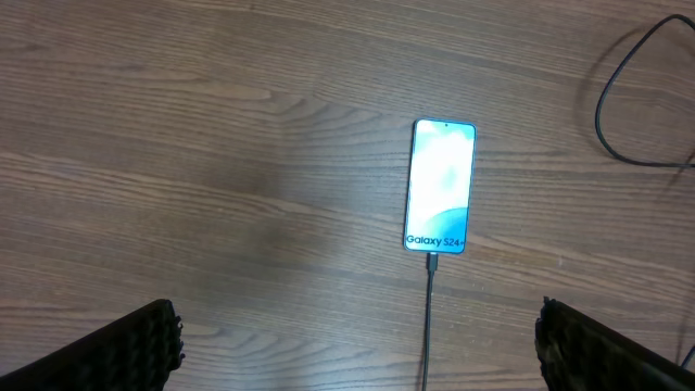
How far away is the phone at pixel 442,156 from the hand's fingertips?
about 13.9in
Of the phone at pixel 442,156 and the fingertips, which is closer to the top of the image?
the phone at pixel 442,156
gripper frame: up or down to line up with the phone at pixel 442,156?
down
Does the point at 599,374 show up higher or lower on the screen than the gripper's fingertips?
lower
